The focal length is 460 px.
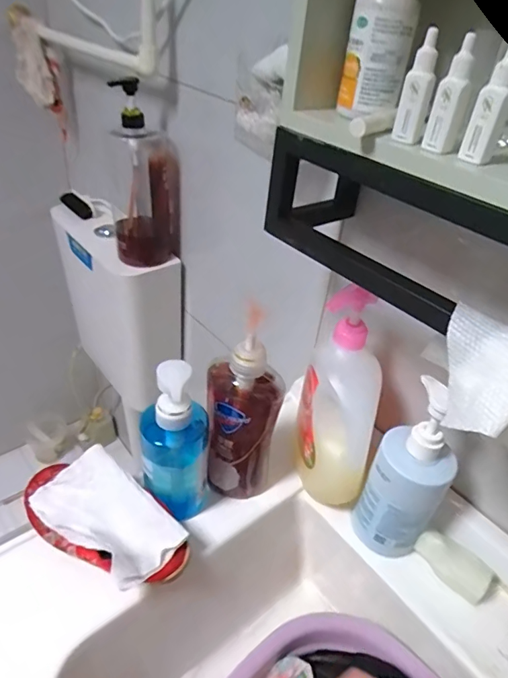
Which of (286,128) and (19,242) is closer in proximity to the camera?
(286,128)

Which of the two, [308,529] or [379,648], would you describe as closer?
[379,648]

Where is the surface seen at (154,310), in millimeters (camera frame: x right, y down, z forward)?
(-301, -87, 1406)

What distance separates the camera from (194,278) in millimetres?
881

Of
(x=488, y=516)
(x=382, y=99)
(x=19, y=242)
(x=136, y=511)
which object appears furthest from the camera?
(x=19, y=242)

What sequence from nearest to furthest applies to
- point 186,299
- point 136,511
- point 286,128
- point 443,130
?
point 443,130
point 286,128
point 136,511
point 186,299

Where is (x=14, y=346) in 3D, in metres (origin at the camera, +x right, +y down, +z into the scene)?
(-0.709, 0.023, 1.371)

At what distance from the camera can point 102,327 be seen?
137.1 centimetres

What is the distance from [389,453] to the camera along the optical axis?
1.512 ft

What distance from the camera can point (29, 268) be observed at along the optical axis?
3.816ft

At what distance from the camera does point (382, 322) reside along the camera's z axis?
20.90 inches

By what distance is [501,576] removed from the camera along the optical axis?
19.27 inches

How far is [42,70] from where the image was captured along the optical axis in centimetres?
87.4

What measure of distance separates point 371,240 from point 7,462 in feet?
4.580

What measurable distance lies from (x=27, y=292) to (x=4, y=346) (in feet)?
0.775

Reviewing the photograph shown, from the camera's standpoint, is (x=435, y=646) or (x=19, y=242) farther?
(x=19, y=242)

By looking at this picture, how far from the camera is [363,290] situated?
0.461 m

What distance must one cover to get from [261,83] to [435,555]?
0.521 meters

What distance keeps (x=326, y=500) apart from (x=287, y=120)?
0.405m

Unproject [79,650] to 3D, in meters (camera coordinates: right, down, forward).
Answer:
(-0.154, 0.276, 0.410)

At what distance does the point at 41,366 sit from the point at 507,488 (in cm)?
132.0

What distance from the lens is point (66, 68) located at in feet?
3.112

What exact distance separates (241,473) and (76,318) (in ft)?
3.203
